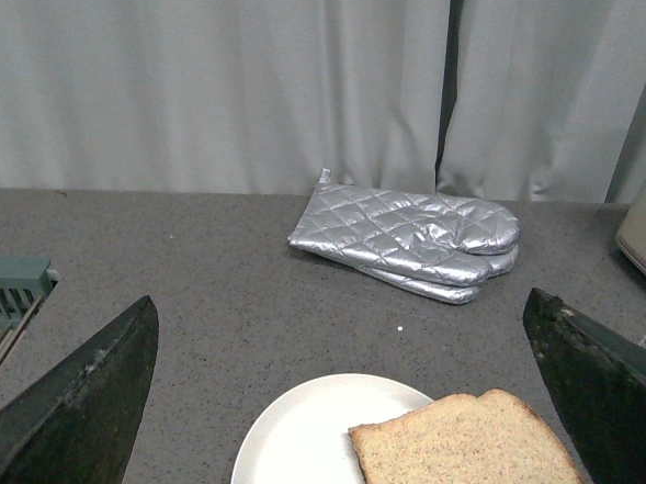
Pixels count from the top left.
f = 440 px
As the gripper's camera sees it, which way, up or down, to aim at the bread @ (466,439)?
It has to go down to point at the bread @ (466,439).
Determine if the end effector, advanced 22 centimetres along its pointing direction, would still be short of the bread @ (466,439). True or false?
False
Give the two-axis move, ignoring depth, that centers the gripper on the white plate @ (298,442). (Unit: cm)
Move 0.7 centimetres to the left and 25.4 centimetres down to align with the white plate @ (298,442).
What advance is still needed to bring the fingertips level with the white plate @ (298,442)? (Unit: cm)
13.5 centimetres from the fingertips.
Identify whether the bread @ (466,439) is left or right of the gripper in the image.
Hmm, right.
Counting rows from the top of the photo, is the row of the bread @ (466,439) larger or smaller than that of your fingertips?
The row number is larger for the bread @ (466,439).
